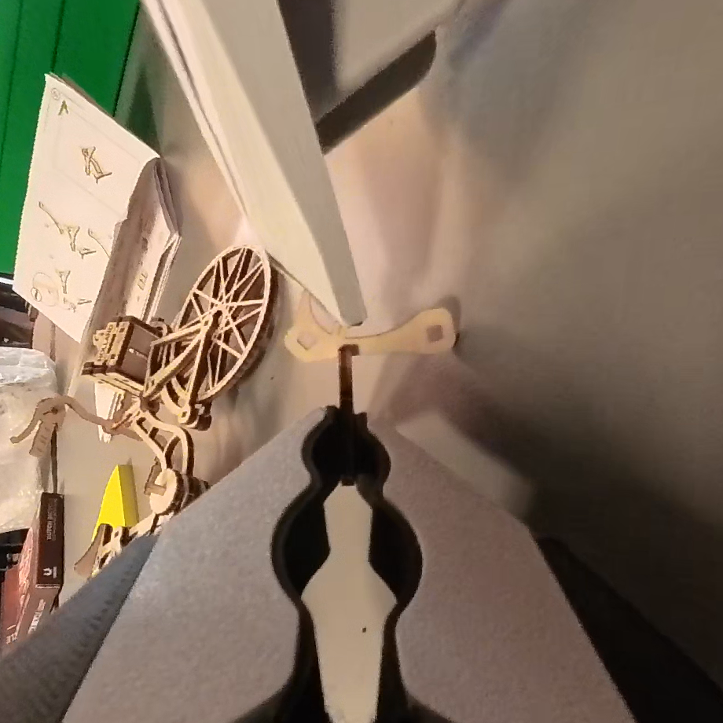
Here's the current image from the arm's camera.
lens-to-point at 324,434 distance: 12.3 centimeters
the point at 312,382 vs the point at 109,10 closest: the point at 312,382
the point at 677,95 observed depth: 11.6 centimeters
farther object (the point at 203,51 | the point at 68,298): the point at 68,298
